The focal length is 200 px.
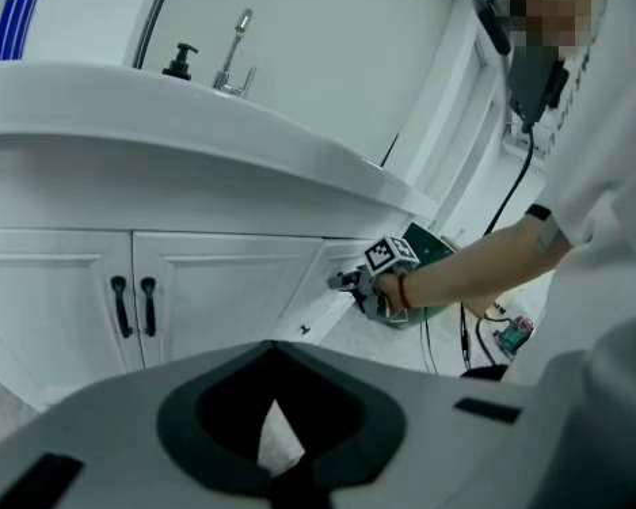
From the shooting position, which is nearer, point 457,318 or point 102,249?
point 102,249

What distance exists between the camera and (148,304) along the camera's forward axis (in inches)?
7.59

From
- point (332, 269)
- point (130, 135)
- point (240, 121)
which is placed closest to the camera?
point (130, 135)

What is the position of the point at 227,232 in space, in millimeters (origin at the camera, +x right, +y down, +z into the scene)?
(-108, -26, 228)

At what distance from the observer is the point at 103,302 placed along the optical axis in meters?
0.17

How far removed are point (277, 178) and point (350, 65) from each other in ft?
3.44

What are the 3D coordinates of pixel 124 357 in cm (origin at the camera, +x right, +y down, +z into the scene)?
(-32.5, 19.1, 23.9)

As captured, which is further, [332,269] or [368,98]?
[368,98]

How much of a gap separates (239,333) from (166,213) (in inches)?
12.39

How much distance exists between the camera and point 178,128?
0.335ft

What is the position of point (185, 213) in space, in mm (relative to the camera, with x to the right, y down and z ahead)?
(-134, -41, 177)

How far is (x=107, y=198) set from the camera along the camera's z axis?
116 millimetres

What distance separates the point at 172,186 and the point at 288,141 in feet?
0.38

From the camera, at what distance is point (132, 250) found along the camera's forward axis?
0.529 feet

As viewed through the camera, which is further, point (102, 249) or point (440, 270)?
point (440, 270)

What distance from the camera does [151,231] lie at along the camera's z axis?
0.540 ft

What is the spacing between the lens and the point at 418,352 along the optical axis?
1298mm

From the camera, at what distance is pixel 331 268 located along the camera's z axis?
45.6 cm

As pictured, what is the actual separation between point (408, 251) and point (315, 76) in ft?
2.86

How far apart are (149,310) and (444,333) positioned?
205.9 cm

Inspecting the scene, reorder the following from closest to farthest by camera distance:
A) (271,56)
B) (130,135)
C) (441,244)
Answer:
(130,135), (271,56), (441,244)

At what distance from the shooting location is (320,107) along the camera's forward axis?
87.4 cm

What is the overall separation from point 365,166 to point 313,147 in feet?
0.29
